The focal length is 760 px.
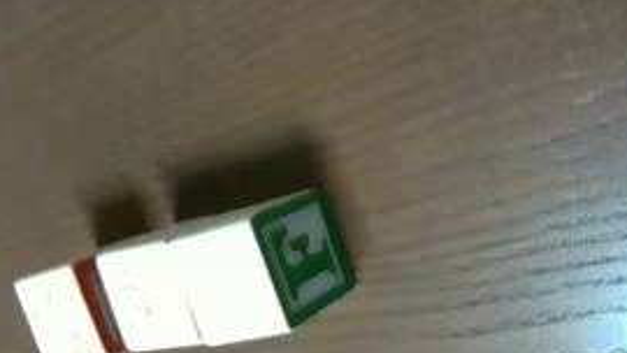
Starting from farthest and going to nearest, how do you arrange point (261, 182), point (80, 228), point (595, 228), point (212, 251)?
point (80, 228) > point (261, 182) > point (212, 251) > point (595, 228)

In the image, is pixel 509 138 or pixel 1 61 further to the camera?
pixel 1 61

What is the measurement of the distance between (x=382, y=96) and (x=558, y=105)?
46mm

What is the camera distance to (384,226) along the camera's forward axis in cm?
19.7

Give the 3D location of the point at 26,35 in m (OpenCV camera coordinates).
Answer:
(-0.089, -0.045, 0.265)

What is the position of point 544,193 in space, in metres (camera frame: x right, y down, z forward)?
(0.053, 0.004, 0.168)

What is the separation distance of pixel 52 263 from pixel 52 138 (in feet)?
0.155

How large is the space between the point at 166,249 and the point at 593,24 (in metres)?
0.120

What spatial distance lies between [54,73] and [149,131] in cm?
4.3

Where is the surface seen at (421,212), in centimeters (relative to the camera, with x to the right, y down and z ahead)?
(2.8, 0.9, 18.9)

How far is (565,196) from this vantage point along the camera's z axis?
165mm

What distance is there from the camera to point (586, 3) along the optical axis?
5.98 inches

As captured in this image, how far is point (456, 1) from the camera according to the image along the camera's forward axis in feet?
0.558

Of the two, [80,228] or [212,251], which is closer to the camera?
[212,251]

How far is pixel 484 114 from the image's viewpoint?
173mm

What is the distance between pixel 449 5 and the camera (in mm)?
172

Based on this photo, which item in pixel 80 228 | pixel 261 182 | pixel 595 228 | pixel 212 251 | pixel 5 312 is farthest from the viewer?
pixel 5 312

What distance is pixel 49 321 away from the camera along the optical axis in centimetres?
24.2

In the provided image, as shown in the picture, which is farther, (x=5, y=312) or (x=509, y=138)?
(x=5, y=312)

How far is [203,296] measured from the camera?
200 mm

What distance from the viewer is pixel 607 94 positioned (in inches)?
6.04

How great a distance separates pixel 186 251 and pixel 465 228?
7.0 cm

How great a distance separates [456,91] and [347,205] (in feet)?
0.151
